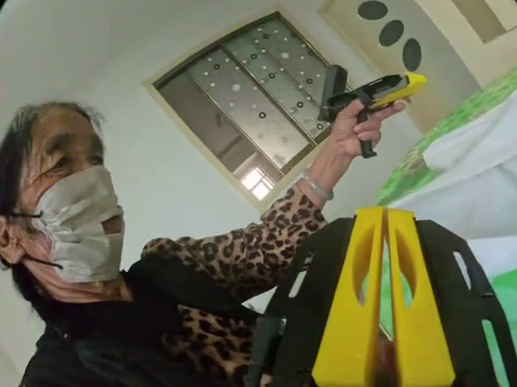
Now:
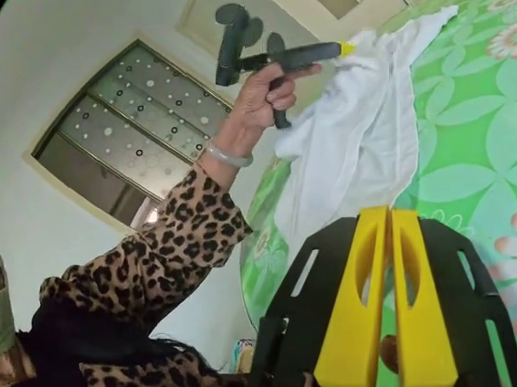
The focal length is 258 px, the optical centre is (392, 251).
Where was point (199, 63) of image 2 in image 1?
[335, 49]
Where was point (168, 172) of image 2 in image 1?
[285, 140]
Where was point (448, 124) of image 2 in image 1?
out of view
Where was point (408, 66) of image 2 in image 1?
out of view
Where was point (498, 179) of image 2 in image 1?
out of view
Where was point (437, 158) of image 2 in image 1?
out of view
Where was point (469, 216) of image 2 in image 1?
out of view
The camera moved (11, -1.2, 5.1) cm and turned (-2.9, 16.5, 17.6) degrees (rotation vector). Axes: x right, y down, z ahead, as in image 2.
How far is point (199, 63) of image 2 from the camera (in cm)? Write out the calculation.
Same point in image 1: (335, 49)
Lens distortion: too large to triangulate
Depth ~ 183.9 cm
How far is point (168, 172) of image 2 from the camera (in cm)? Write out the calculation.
Same point in image 1: (285, 140)
Lens distortion: too large to triangulate
Depth ~ 184.4 cm
